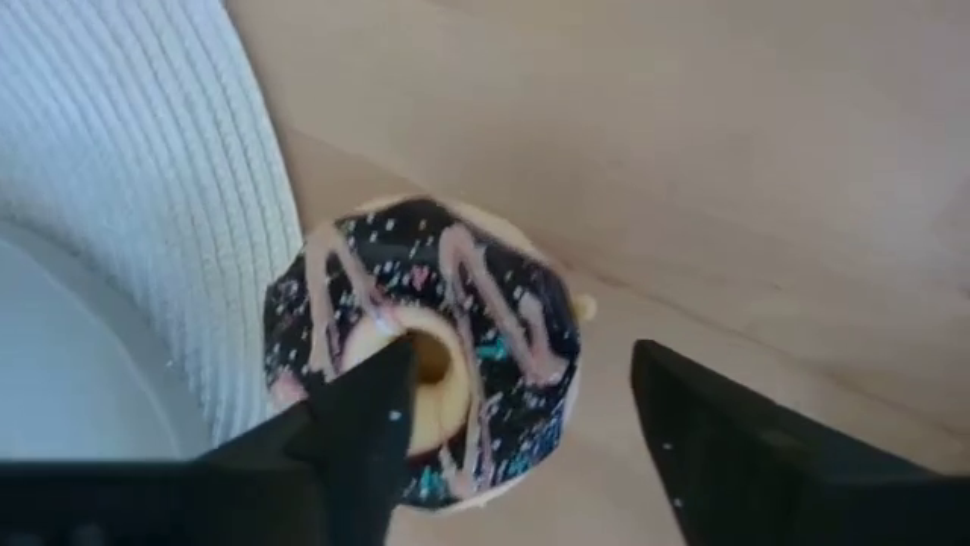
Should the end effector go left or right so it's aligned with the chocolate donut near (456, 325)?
Left.

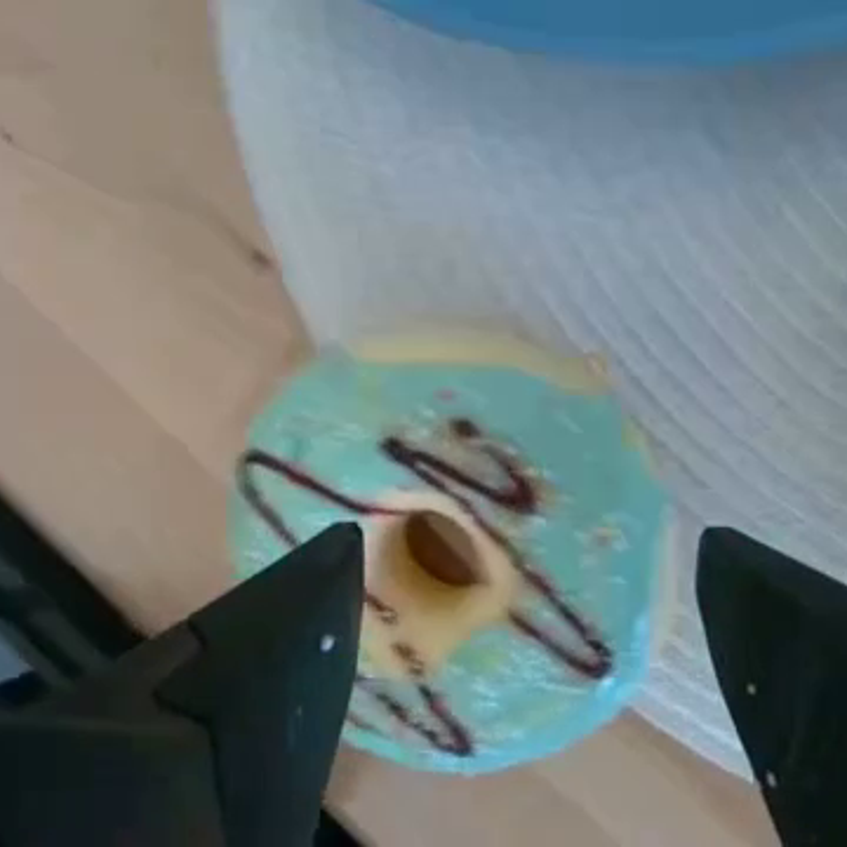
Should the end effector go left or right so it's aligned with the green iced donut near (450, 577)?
Left.

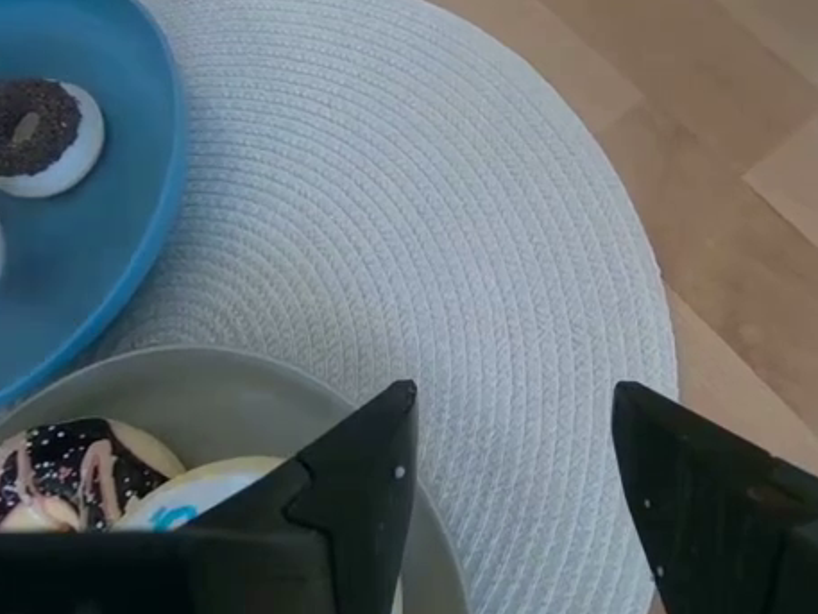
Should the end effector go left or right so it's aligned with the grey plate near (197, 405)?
Left.

